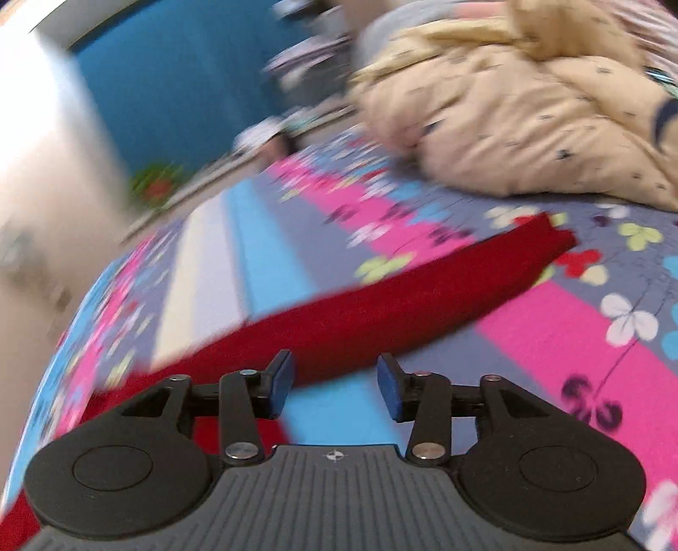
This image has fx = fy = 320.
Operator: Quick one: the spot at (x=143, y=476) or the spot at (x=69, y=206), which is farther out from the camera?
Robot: spot at (x=69, y=206)
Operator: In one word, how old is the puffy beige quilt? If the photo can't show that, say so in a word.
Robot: Unknown
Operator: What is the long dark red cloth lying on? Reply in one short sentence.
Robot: It is lying on a colourful bedspread with flowers and stripes.
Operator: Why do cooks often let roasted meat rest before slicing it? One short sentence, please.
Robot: Resting helps the meat keep more of its juices when it is cut.
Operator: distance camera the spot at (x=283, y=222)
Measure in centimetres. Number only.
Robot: 73.4
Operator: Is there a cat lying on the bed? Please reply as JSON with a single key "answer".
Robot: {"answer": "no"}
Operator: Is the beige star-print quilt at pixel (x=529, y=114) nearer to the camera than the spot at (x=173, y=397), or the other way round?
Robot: spot at (x=173, y=397)
